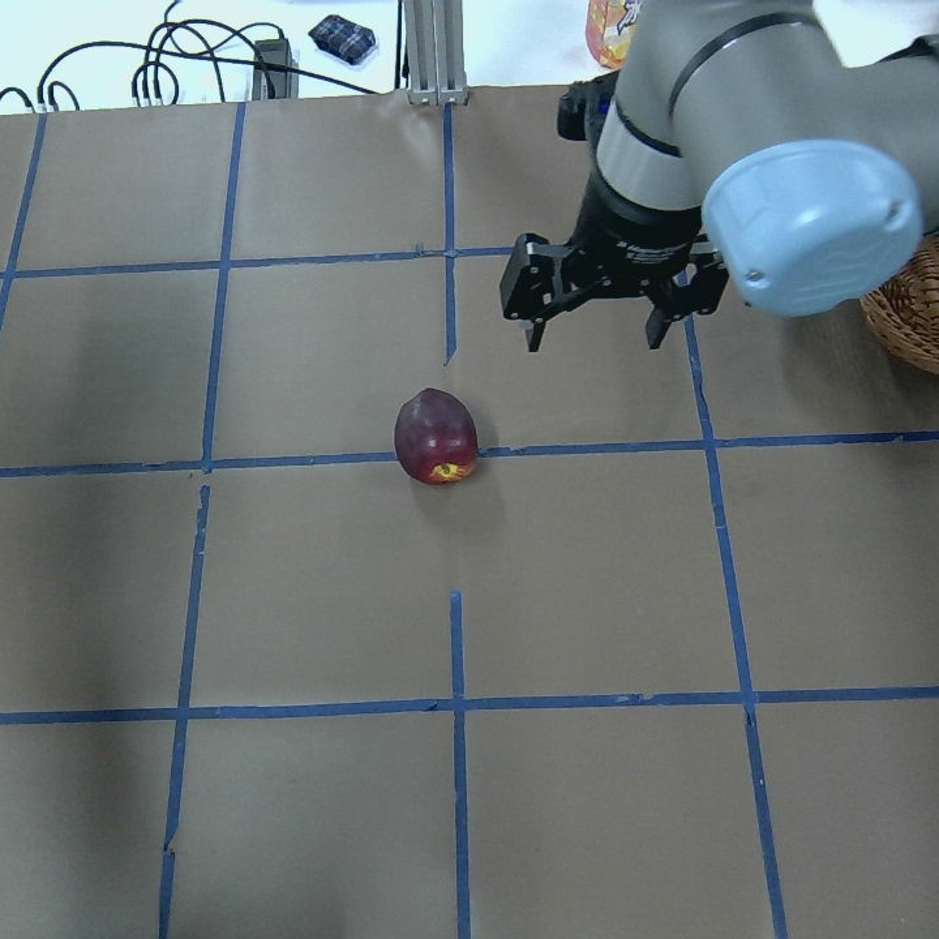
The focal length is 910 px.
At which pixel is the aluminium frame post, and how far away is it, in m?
(433, 29), 0.973 m
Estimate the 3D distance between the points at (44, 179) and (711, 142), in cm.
89.9
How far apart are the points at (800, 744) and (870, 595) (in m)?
0.151
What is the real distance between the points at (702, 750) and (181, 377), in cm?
61.1
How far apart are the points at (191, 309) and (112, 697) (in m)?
0.410
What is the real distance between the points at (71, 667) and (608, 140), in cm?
63.7
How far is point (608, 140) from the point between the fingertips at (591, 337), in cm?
19.8
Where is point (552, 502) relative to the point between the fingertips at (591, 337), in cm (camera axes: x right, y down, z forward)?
-0.6, 13.1, 17.5
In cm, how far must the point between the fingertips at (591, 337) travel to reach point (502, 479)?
22.2
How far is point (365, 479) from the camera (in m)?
0.874
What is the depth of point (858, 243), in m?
0.364
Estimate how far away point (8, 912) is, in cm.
74.0
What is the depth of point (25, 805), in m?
0.770
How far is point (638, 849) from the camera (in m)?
0.733
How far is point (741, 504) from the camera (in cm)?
84.5
